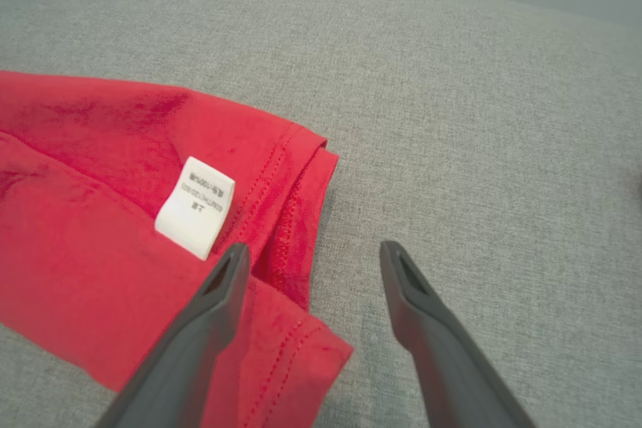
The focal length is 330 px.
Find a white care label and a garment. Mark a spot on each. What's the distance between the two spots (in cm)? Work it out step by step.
White care label: at (193, 211), depth ≈ 12.2 cm
Garment: at (46, 154), depth ≈ 15.7 cm
Difference in the image plane ≈ 9.0 cm
Depth difference = 15.7 - 12.2 = 3.5 cm
Straight-line distance = sqrt(difference in the image plane^2 + depth difference^2) = sqrt(9.0^2 + 3.5^2) = 9.7 cm
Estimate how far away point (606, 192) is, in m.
0.18
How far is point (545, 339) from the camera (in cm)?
14.6
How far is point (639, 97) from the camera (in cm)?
21.6
